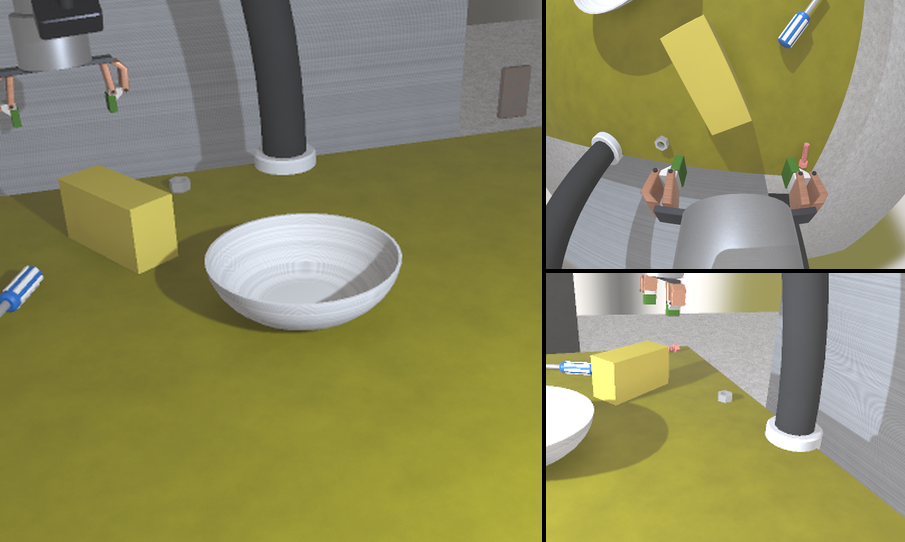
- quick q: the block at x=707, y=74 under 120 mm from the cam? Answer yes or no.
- No
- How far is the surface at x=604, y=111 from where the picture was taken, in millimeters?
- About 290 mm
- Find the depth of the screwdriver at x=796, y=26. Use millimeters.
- About 188 mm
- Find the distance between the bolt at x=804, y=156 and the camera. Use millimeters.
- About 319 mm
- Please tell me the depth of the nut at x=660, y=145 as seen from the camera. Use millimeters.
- About 324 mm
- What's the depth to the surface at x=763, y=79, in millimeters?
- About 255 mm
